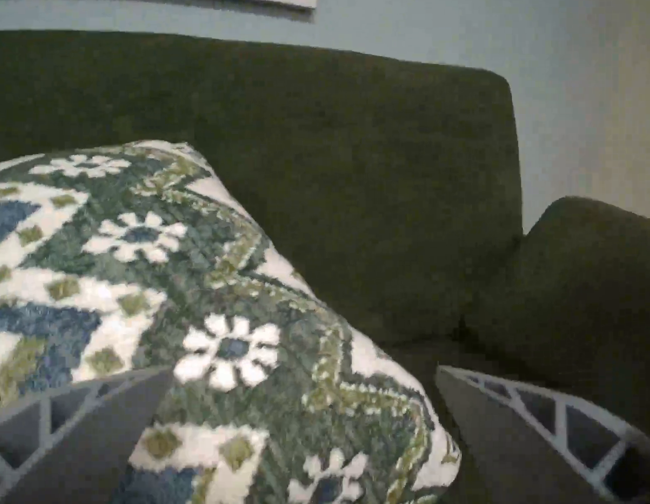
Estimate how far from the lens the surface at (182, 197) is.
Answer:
26.3 cm, roughly.
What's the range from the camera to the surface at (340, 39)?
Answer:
The camera is 88.0 cm from the surface at (340, 39).
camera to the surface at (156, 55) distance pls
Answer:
It's about 45.8 cm away.
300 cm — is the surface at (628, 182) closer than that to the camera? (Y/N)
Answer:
Y.
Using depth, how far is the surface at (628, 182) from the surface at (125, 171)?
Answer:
Around 165.8 cm, point to point.
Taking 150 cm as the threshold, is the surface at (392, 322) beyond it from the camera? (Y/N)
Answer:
N.
